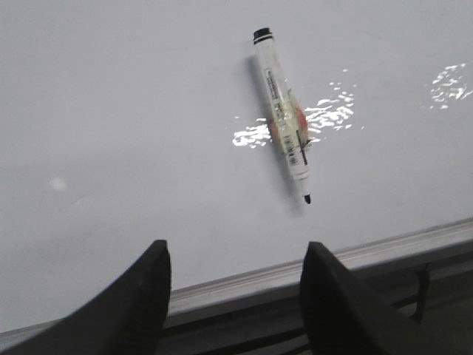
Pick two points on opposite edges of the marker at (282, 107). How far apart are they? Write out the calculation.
Actual size ≈ 13.5 cm
Endpoints: (259, 30), (310, 198)
Size in the image = √((310 − 259)² + (198 − 30)²) = 176 px
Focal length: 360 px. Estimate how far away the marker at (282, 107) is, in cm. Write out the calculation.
Depth = focal length × actual size / size in the image = 360 × 13.5 / 176 = 27.6 cm
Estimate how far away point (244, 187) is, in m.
0.30
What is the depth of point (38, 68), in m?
0.28
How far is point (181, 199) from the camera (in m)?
0.30
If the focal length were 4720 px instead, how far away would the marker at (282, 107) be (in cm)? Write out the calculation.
Depth = focal length × actual size / size in the image = 4720 × 13.5 / 176 = 362.0 cm
